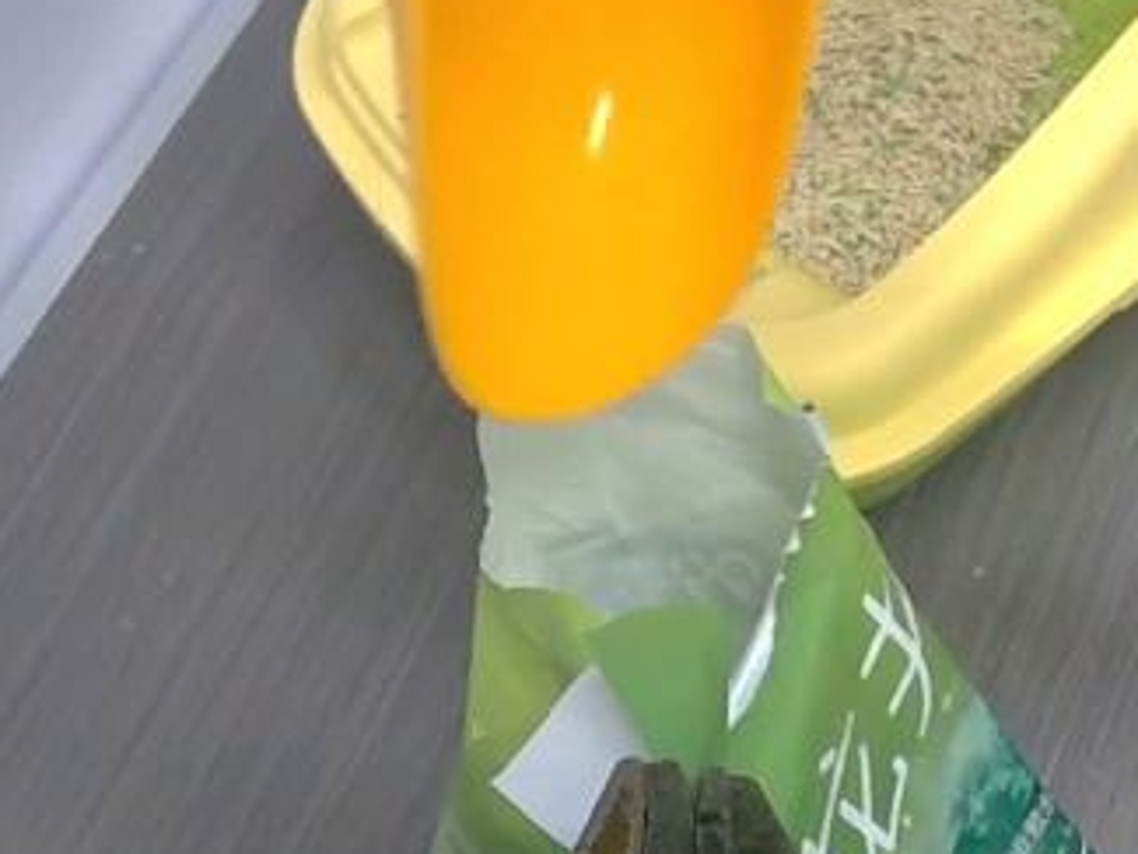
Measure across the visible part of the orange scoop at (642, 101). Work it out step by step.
Real span ~ 5.5 cm
Edges: (404, 101), (800, 101)
Apparent span = 800 - 404 = 396 px
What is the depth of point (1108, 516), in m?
0.457
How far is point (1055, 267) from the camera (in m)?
0.380
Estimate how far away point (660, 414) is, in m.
0.225
